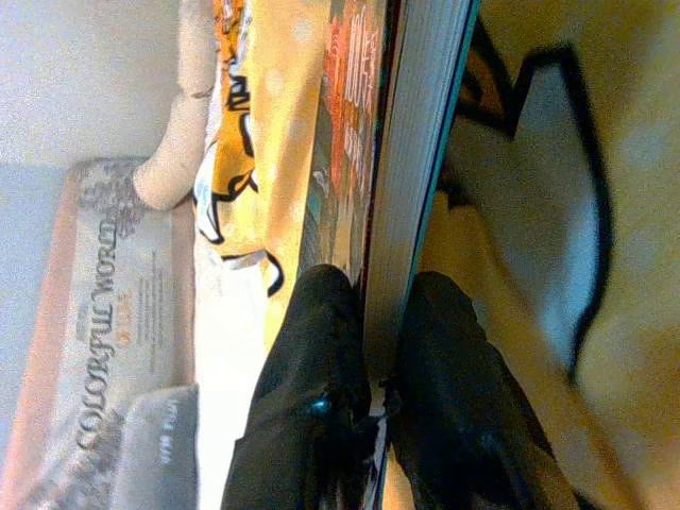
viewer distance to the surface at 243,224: 324 mm
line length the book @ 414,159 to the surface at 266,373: 40 mm
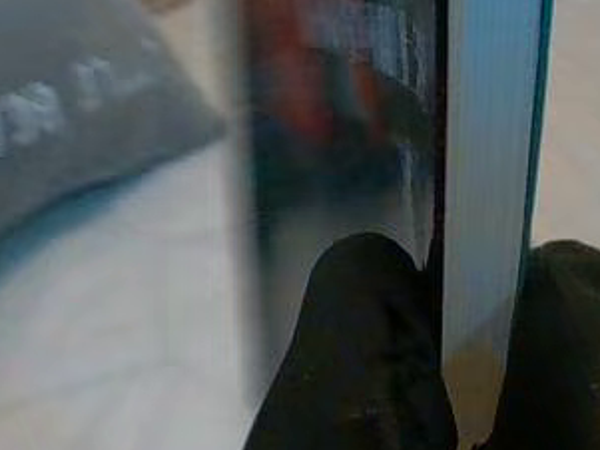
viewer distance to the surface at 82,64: 406 mm
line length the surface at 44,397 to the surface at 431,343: 303 mm
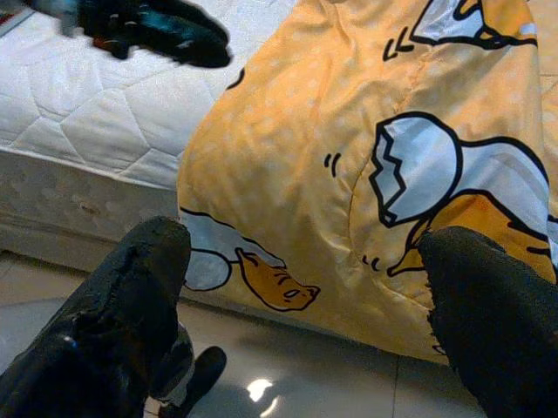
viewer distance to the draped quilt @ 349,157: 368 mm
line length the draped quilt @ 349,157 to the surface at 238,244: 236 mm
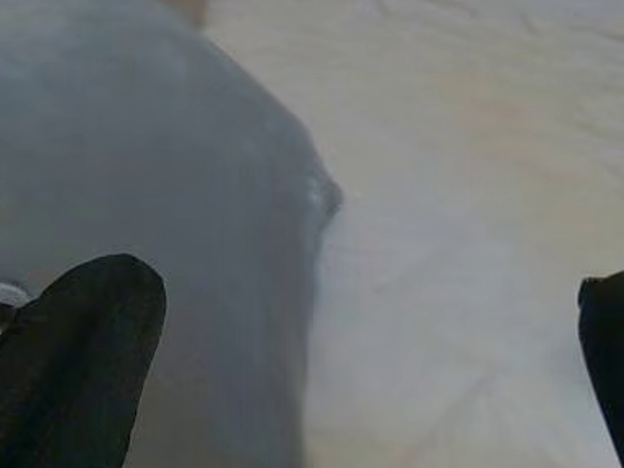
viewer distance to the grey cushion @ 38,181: 207 mm
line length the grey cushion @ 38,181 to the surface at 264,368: 102 mm
